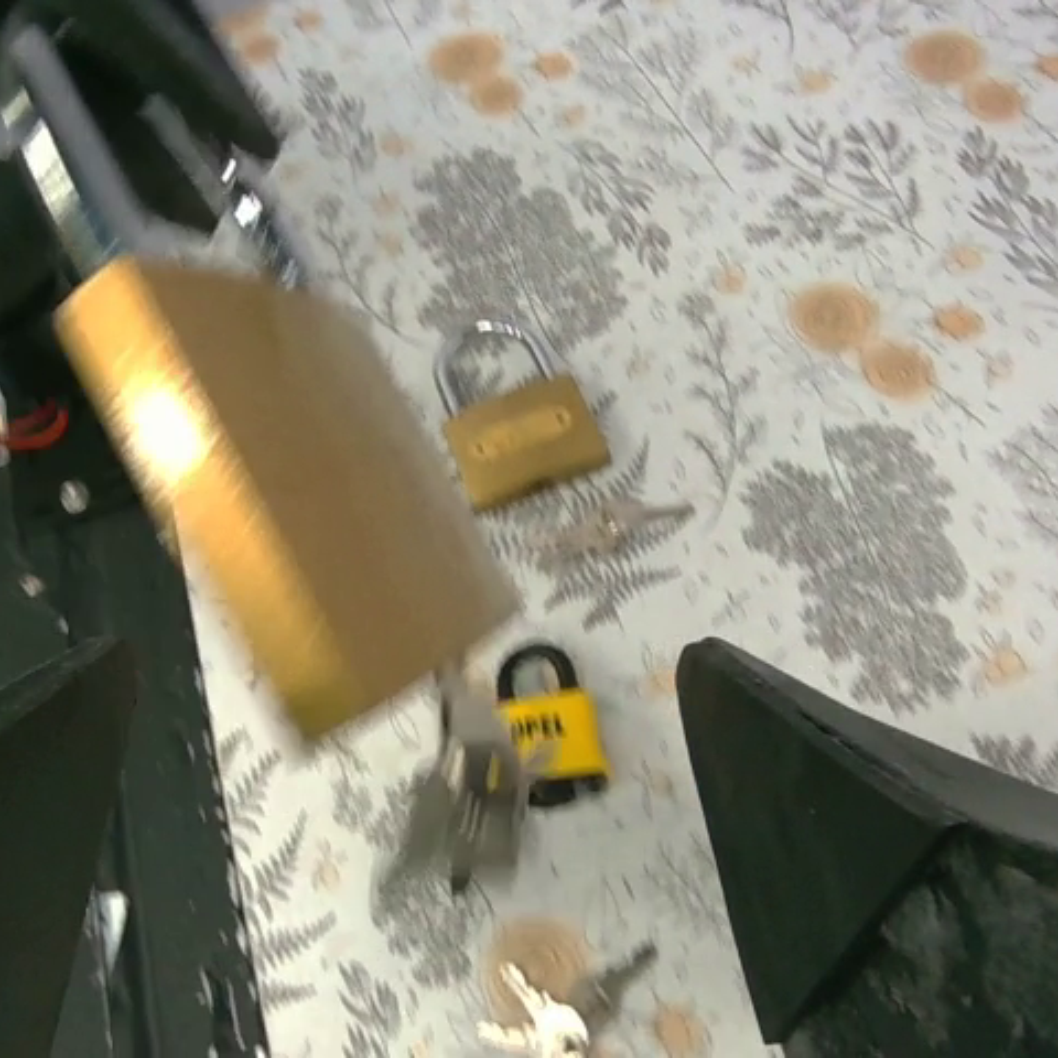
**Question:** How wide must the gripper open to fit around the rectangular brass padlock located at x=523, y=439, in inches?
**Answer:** 2.6 inches

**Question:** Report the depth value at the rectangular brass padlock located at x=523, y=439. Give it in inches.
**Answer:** 17.3 inches

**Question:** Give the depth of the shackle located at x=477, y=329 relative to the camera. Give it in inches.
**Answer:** 19.4 inches

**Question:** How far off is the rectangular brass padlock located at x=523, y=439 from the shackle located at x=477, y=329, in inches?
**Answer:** 3.3 inches

